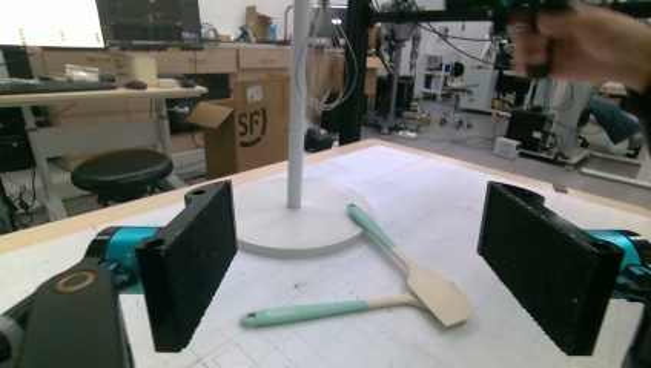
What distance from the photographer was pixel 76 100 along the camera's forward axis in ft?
4.334

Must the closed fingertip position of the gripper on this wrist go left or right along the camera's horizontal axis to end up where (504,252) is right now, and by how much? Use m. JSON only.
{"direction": "right", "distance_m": 0.039}

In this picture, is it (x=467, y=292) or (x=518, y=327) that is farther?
(x=467, y=292)

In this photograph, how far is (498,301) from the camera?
1.024 ft

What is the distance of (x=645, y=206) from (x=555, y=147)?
0.948m

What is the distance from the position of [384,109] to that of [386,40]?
720mm

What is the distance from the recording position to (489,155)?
2905 mm

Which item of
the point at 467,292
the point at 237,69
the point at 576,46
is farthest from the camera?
the point at 237,69

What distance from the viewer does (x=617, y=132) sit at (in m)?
3.176

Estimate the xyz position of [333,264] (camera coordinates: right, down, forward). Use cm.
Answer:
(0.9, 8.6, 35.4)

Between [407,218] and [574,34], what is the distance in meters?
0.277

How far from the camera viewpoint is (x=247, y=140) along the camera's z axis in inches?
73.19

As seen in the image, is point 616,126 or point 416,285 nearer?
point 416,285

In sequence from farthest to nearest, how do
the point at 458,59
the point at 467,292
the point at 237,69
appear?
1. the point at 458,59
2. the point at 237,69
3. the point at 467,292

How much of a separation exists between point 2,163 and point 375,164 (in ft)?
8.547

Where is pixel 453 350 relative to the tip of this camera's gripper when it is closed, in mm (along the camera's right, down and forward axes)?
(90, 123, 144)

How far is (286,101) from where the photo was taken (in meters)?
2.053

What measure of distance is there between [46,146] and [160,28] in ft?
2.669

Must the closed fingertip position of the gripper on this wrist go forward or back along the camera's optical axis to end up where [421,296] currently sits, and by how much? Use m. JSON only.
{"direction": "forward", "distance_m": 0.186}

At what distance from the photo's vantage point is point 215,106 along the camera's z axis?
175.1 cm

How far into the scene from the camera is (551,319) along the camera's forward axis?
7.3 centimetres

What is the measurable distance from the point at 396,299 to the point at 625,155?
159.31 inches

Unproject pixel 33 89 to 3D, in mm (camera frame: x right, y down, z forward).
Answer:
(-1157, -371, 1307)

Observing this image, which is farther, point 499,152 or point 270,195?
point 499,152

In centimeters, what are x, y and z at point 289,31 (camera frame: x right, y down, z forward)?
(-39.1, -164.2, 358.3)

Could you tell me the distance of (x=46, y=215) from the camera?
161.6 cm

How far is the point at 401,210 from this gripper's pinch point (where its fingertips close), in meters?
0.380
